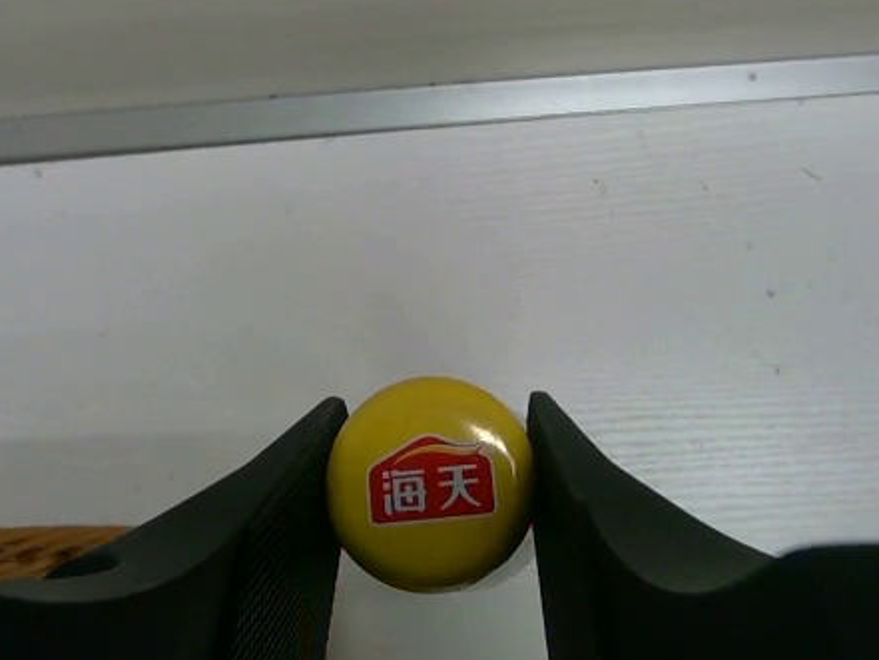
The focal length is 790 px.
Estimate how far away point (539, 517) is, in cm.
11.8
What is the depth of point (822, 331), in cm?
31.7
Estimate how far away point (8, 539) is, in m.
0.248
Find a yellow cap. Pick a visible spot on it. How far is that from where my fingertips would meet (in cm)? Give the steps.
Where the fingertips would meet: at (437, 413), depth ~ 14.9 cm
Yellow cap: at (431, 459), depth ~ 11.3 cm
Forward = object depth - fingertip depth = 11.3 - 14.9 = -3.6 cm
Right of the fingertips ~ 0.0 cm
Down from the fingertips ~ 0.2 cm
Total distance = sqrt(forward**2 + right**2 + down**2) = sqrt((-3.6)**2 + 0.0**2 + 0.2**2) = 3.6 cm
